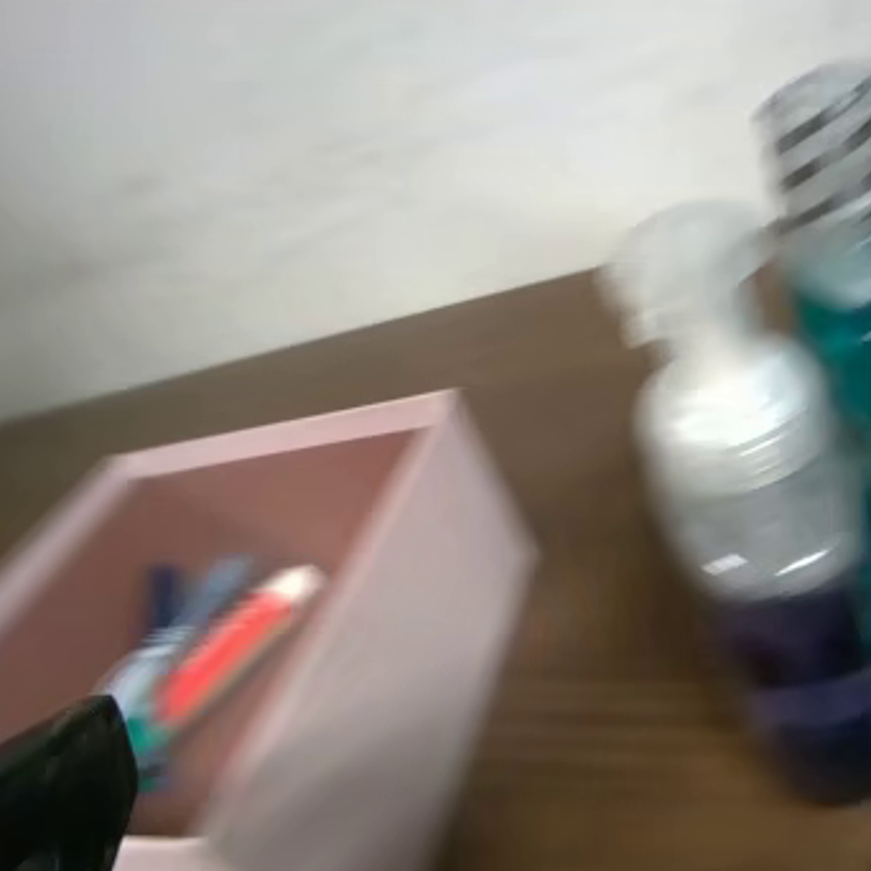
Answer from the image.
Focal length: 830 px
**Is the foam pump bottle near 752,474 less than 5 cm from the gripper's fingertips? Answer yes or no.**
No

